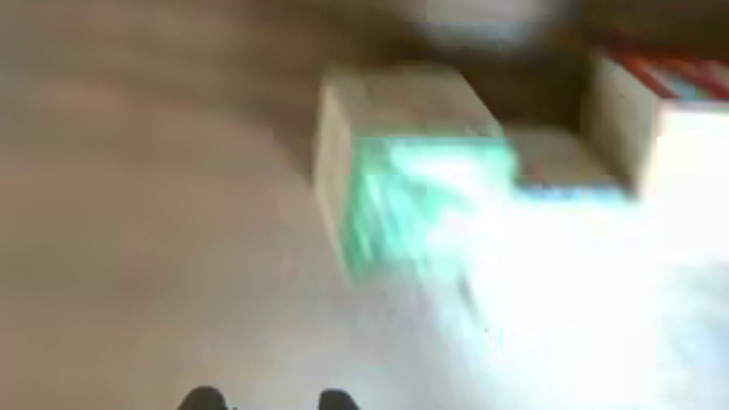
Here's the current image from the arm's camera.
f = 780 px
Question: Judging from the image, how far is the spot at 718,209 from the green-faced cube located at 413,190?
A: 3.4 centimetres B: 6.3 centimetres
Answer: B

Question: how far the spot at 480,384 from the spot at 691,269
A: 6.2 centimetres B: 2.9 centimetres C: 1.4 centimetres D: 13.0 centimetres
Answer: A

Question: Calculate the distance from the spot at 456,176 to the spot at 523,351.
A: 5.7 centimetres B: 9.3 centimetres
Answer: B

